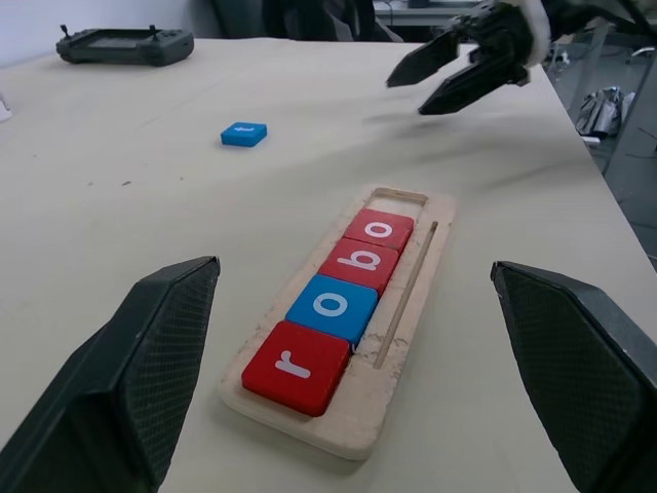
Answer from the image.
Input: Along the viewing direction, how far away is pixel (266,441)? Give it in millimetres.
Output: Roughly 152 millimetres.
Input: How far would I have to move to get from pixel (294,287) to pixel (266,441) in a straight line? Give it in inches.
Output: It's about 2.8 inches.
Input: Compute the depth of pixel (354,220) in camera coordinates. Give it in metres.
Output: Estimated at 0.241 metres.
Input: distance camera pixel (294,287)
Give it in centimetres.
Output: Looks like 19.6 centimetres.
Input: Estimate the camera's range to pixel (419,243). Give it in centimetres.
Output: It's about 22.7 centimetres away.
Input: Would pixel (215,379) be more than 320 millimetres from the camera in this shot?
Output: No.
